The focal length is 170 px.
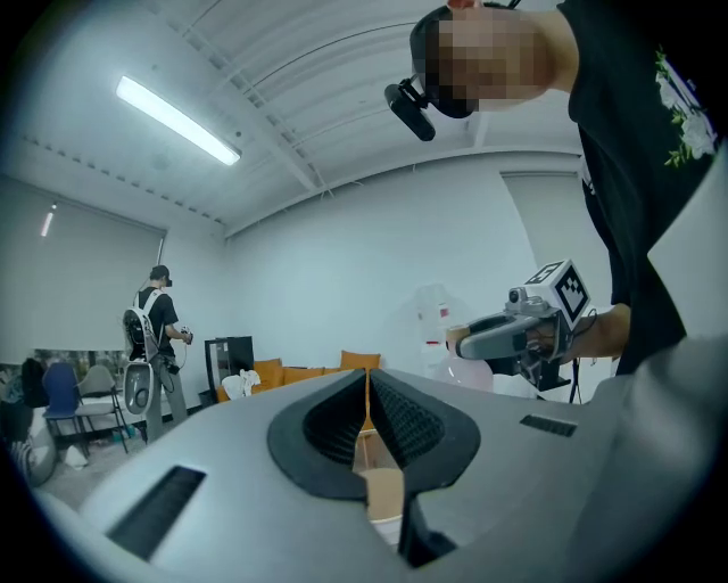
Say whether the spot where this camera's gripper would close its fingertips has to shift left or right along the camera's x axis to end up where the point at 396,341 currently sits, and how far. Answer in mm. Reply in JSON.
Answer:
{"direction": "right", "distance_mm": 314}

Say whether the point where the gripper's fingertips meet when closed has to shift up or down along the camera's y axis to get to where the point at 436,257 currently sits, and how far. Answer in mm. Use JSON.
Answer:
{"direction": "up", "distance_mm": 382}

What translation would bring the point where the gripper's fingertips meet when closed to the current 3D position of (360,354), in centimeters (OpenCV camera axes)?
(-6.0, 62.5, 160.5)

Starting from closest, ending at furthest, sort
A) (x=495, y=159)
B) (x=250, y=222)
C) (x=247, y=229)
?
(x=495, y=159) → (x=250, y=222) → (x=247, y=229)

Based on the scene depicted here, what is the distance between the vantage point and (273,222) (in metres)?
2.441

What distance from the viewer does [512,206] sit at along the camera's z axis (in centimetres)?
149.9

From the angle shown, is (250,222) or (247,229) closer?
(250,222)

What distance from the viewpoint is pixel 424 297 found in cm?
141.8

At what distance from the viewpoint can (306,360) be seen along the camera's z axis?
6.465ft

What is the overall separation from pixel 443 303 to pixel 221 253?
11.696ft

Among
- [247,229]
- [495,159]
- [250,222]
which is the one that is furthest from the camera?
[247,229]

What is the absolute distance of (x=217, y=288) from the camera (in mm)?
2442

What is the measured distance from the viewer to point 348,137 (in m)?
1.506

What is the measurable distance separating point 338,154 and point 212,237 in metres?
2.573

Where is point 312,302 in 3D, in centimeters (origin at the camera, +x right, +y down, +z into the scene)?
(-64.6, 15.8, 204.4)

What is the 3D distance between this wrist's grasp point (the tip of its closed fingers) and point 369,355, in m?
1.686

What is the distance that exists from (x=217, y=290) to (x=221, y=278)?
23.9cm

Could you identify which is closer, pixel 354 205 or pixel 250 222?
pixel 354 205

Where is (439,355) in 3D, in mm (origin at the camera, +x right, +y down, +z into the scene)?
(594, 530, 1257)

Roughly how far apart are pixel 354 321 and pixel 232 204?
2.601 m

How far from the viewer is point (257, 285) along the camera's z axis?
2.364m

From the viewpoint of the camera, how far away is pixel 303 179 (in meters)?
1.790

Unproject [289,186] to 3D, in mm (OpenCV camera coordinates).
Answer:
(-1061, -1453, 2089)

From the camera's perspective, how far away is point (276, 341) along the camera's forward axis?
83.96 inches

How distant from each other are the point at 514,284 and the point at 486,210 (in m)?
0.867

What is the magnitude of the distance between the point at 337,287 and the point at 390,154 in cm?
174.9

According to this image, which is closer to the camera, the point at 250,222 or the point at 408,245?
the point at 408,245
